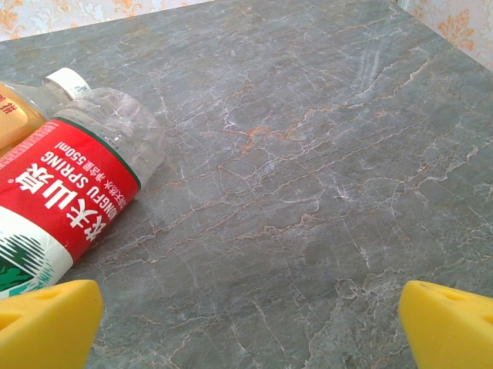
Query: Before grasping, in my camera's picture, do I need to go up or down to point straight at the bottle @ (75, 172)?
Result: Up, as the camera sees it.
Query: In the approach direction, what's the distance between the fingertips and the bottle @ (75, 172) in cm?
Result: Around 6.4 cm to go.
Query: What is the lateral distance, with direction, from the gripper tips to the bottle @ (75, 172) in cm?
Result: From here, 8.5 cm to the left.
